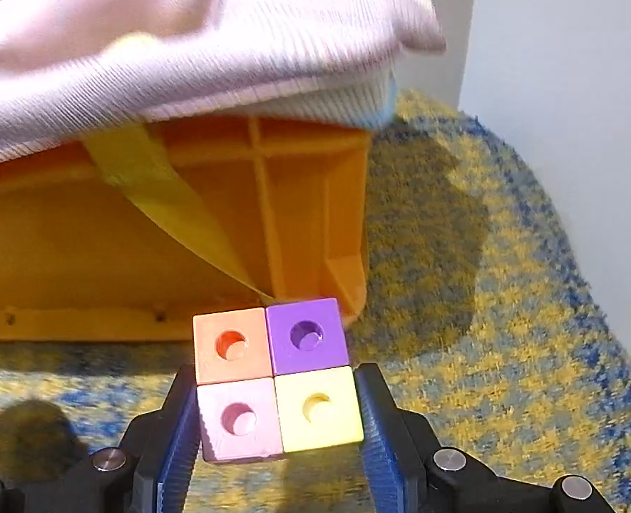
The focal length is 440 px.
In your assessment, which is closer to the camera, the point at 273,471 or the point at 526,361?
the point at 273,471

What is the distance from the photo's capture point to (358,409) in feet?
0.33

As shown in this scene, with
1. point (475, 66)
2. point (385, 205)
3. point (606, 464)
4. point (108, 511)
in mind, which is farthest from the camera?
point (475, 66)

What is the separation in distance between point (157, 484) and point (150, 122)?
87 millimetres

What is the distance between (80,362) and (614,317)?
1.015ft

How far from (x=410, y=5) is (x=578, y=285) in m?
0.18

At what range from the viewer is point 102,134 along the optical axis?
107 mm

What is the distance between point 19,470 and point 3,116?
6.60 inches

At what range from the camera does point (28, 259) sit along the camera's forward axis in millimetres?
172

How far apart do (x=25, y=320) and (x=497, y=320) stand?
0.25 m

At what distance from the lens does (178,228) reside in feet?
0.46

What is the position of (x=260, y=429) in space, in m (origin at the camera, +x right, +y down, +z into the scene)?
(-0.013, 0.042, 0.099)

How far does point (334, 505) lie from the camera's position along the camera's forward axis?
0.16m

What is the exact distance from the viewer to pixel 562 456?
0.16 m

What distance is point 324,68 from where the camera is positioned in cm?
10.2

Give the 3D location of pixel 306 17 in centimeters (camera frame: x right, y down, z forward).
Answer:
(-0.1, -7.0, 11.5)

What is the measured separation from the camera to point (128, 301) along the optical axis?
20.5cm

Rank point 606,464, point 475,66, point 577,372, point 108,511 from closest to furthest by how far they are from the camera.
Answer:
point 108,511 < point 606,464 < point 577,372 < point 475,66

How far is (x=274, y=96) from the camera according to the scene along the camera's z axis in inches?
4.09

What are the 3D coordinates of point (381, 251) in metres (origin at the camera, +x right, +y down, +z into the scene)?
(0.036, -0.003, 0.241)

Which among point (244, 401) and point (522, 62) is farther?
point (522, 62)

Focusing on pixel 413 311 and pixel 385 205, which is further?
pixel 385 205

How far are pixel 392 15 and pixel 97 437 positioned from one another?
8.30 inches
